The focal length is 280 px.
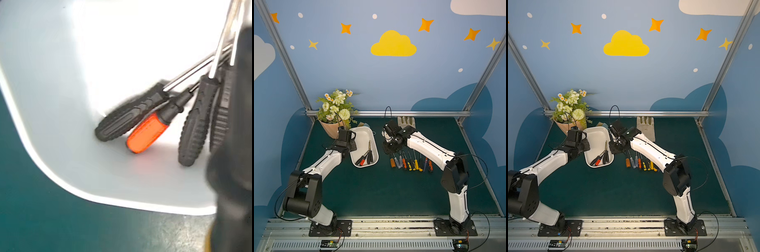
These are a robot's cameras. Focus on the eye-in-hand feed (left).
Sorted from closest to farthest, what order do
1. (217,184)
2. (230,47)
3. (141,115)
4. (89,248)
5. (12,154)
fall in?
(217,184) < (230,47) < (141,115) < (89,248) < (12,154)

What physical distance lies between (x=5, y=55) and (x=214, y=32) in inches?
5.34

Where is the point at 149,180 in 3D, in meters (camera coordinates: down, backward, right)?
(0.038, -0.216, 0.018)

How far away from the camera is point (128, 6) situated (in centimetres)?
23.1

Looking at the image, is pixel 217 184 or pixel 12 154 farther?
pixel 12 154

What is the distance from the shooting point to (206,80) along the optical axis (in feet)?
0.654

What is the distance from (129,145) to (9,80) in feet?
0.290

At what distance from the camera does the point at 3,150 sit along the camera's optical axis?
387 millimetres

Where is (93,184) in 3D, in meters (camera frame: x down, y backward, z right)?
(0.040, -0.219, -0.020)

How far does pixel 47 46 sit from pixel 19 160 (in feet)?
0.576

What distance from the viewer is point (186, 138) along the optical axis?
20.7 cm

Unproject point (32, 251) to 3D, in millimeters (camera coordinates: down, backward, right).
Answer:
(130, -363, -96)

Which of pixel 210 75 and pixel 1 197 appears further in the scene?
pixel 1 197

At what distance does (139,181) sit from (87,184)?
0.035m

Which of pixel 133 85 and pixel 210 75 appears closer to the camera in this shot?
pixel 210 75

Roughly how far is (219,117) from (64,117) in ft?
0.395

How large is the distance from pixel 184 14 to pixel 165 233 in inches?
7.22

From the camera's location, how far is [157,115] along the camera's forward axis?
228 millimetres

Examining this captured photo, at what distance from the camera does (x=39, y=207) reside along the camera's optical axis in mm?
357

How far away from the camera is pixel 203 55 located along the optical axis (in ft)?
0.705

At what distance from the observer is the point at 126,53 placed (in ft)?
0.804

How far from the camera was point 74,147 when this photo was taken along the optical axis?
9.66 inches

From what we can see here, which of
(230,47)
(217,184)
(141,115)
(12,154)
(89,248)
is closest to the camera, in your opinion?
(217,184)
